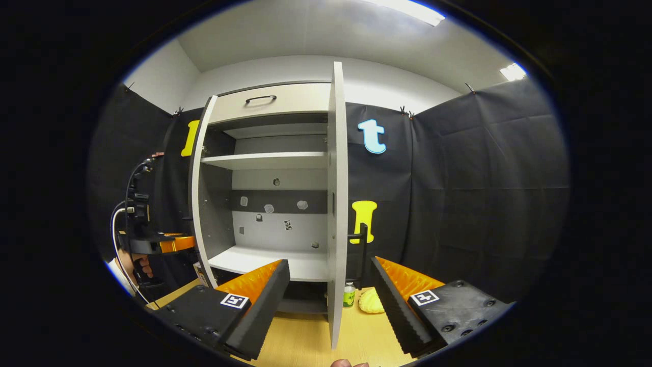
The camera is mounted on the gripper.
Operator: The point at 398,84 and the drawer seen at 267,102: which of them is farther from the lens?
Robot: point at 398,84
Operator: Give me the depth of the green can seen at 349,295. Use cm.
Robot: 59.8
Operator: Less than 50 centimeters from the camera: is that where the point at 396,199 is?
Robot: no
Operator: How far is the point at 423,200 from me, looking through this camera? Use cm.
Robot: 90.9
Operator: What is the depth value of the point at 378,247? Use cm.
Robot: 98.2
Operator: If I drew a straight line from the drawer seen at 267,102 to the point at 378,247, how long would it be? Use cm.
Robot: 108.1
